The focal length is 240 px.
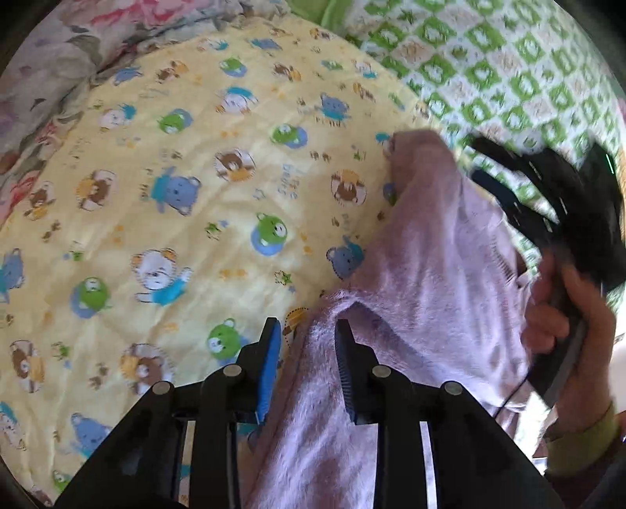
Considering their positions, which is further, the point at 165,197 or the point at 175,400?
the point at 165,197

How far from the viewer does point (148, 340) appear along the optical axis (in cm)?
11.3

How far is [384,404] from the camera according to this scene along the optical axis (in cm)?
6.3

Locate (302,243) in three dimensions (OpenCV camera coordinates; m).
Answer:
(-0.005, -0.012, 0.173)

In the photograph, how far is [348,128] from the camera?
202 mm

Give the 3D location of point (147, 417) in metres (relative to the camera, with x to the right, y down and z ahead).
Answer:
(-0.051, 0.049, 0.050)

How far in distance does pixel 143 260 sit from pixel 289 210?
0.108 m

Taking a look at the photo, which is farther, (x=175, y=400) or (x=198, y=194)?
(x=198, y=194)

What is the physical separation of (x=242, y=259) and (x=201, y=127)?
0.112 meters

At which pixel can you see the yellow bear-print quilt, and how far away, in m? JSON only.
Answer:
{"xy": [188, 219], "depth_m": 0.142}

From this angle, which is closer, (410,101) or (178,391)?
(178,391)

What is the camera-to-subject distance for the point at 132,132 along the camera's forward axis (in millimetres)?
129

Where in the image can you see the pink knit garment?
[430, 254]

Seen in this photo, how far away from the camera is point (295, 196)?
0.177 m

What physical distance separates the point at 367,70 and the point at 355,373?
0.337 m

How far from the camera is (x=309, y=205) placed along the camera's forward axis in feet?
0.592

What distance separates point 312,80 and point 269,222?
16.4 cm

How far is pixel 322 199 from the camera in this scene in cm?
18.6

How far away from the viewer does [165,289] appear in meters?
0.126
